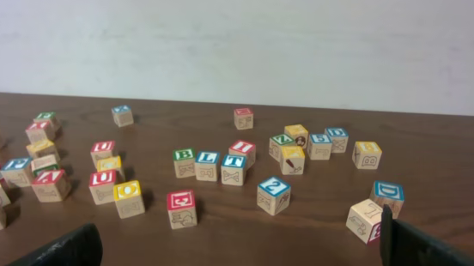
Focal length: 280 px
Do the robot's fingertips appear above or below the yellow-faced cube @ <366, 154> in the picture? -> Below
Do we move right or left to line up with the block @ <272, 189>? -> Right
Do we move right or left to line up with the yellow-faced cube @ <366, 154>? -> Right
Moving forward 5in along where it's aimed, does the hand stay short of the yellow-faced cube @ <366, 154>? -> Yes
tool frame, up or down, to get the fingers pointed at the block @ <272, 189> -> Down
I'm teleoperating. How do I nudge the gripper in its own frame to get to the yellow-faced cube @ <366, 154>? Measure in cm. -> Right by 18.3cm; down by 10.5cm; forward by 29.2cm
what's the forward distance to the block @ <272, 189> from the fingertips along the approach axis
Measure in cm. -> 20.7cm
